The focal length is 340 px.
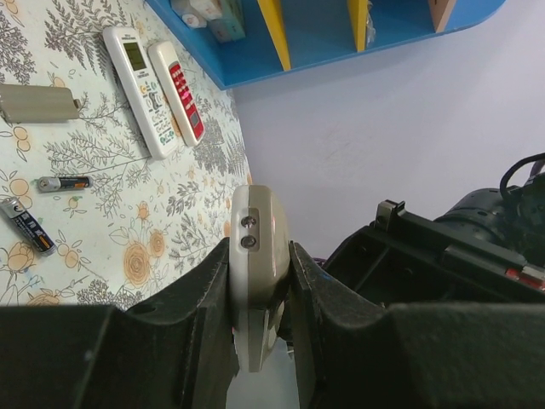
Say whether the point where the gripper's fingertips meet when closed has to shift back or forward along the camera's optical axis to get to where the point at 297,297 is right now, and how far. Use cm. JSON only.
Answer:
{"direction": "back", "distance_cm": 5.5}

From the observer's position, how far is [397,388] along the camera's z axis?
35mm

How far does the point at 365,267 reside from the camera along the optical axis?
0.634 feet

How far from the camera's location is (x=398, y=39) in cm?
56.6

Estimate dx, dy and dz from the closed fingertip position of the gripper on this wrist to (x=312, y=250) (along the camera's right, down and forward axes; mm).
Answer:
(118, 89, 695)

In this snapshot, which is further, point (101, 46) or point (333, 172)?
point (333, 172)

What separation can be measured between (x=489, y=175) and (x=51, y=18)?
2.671 feet

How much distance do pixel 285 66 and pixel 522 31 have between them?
1.593ft

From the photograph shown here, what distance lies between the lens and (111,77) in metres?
0.320

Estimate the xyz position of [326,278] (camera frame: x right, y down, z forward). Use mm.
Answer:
(18, 21, 99)

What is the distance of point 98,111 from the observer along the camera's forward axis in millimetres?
294

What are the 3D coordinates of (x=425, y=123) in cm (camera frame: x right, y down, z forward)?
(35.0, -18.5, 72.8)

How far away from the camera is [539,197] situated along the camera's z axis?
203 mm

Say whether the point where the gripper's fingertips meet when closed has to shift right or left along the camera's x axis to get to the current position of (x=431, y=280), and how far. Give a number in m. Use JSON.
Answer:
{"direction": "right", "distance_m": 0.089}

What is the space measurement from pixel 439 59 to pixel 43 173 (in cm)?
75.6

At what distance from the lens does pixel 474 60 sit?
2.240 ft

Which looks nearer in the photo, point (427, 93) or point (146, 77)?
point (146, 77)

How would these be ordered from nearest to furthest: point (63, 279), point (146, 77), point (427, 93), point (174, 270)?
point (63, 279)
point (146, 77)
point (174, 270)
point (427, 93)

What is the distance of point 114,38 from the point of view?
0.304 m

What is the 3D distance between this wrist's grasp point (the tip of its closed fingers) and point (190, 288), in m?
0.063

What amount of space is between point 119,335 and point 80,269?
0.245 m

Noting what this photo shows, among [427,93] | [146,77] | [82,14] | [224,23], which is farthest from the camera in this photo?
[427,93]

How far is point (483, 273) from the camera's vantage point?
165 mm

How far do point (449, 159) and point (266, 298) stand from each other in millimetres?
760

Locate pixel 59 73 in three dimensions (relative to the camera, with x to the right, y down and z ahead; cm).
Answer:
(-16.1, -10.4, 25.6)

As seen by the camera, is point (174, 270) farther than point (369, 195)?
No

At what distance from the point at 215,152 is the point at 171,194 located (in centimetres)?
18.8
